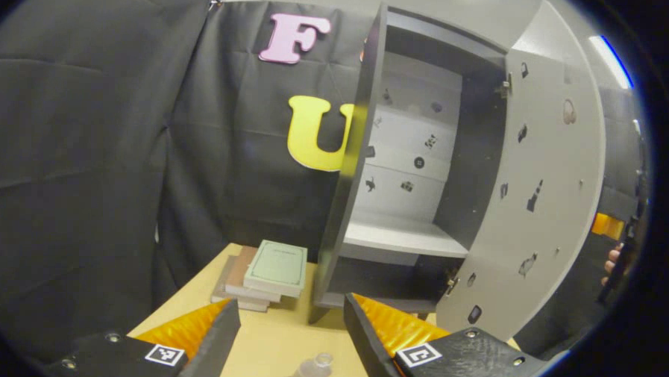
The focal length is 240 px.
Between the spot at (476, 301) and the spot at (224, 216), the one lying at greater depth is the spot at (224, 216).
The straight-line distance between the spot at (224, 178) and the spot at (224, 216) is 19.0 centimeters.
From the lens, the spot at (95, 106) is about 40.8 centimeters away.
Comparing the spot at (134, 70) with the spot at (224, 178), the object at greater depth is the spot at (224, 178).
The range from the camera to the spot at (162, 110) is 72.9 centimeters.
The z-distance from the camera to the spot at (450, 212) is 71.4 centimeters.
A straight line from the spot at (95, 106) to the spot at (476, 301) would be 122.8 centimeters long.
